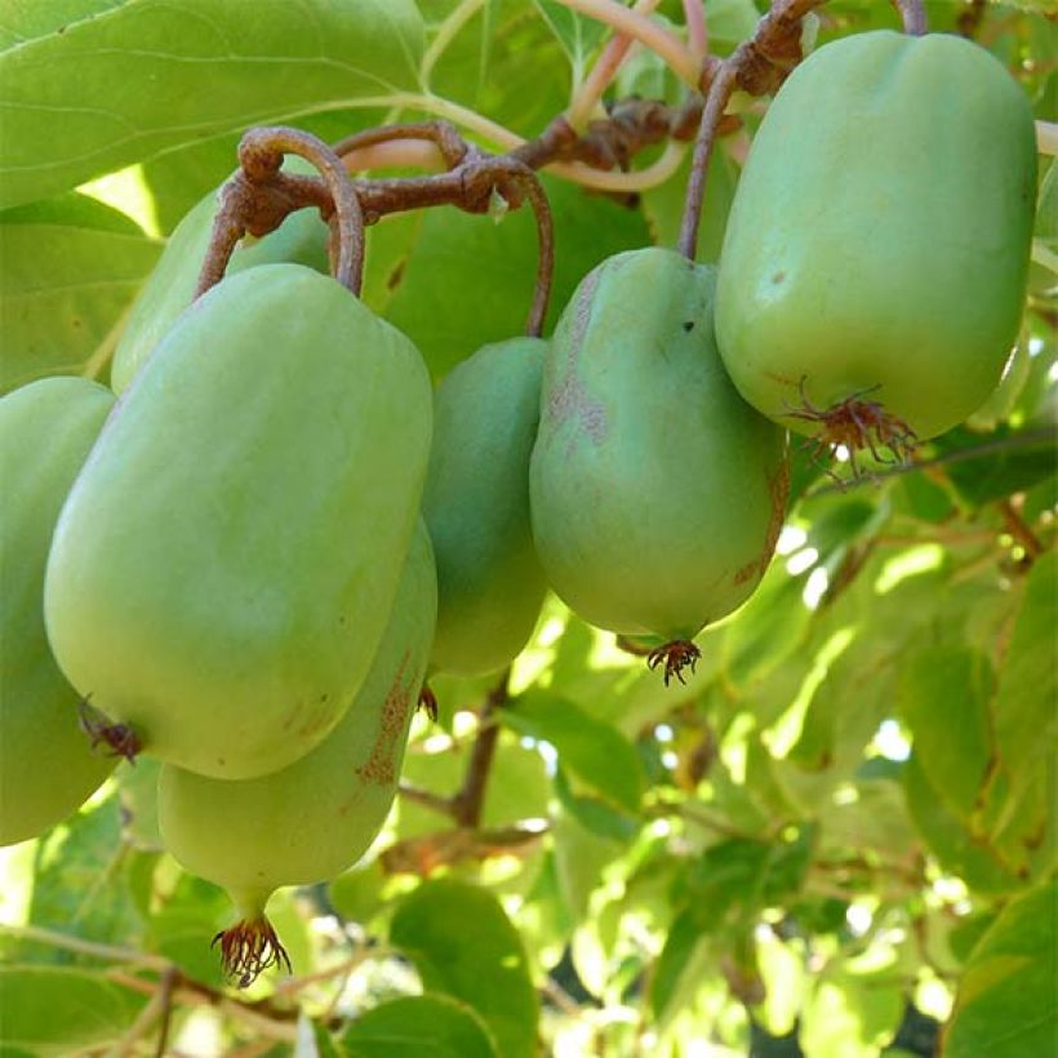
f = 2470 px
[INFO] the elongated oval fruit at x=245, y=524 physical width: 1.9 centimetres
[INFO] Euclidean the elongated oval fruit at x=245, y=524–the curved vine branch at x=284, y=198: 3.5 centimetres
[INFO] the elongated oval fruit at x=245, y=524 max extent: 2.8 centimetres
